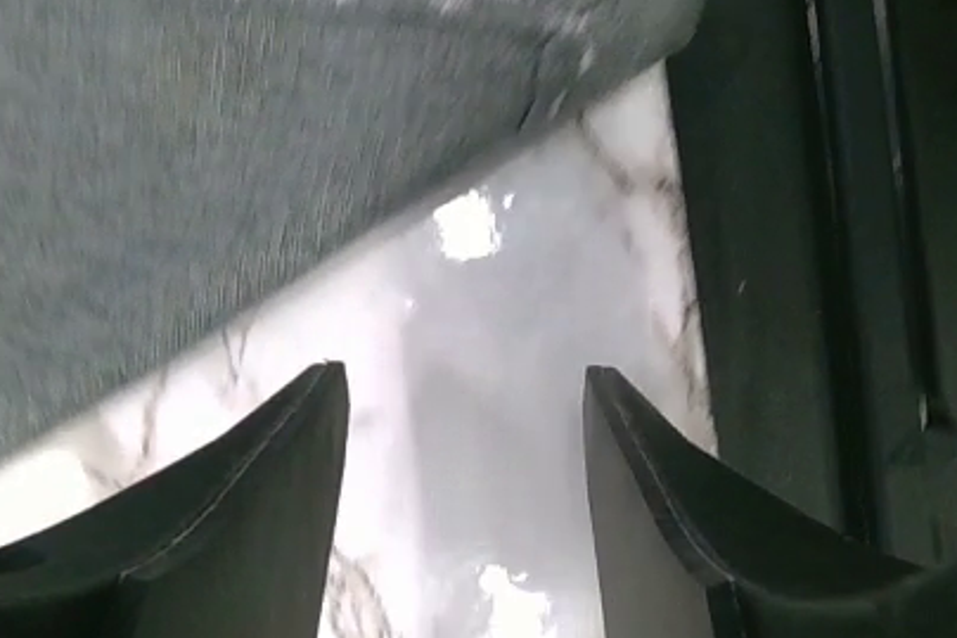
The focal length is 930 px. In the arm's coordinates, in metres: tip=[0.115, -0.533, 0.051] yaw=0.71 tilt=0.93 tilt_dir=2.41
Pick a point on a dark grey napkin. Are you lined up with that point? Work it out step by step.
Dark grey napkin: at (67, 105)
Where the gripper would land if lowered vertically: (499, 375)
Gap right in the image ≈ -0.092 m
Gap up in the image ≈ 0.055 m
Image right, in the arm's axes = (cos(yaw), sin(yaw)) = (cos(0.71), sin(0.71)) = (0.758, 0.652)
Image up, in the arm's axes = (-sin(yaw), cos(yaw)) = (-0.652, 0.758)
Move = gap right × image right + gap up × image up = -0.092 × (0.758, 0.652) + 0.055 × (-0.652, 0.758) = (-0.106, -0.018) m
New position = tip + move = (0.115, -0.533) + (-0.106, -0.018) = (0.009, -0.551) m
Length of the move = √((-0.106)² + (-0.018)²) = 0.108 m
Lined up (within 0.02 m)? 0.108 ≥ 0.02, so no
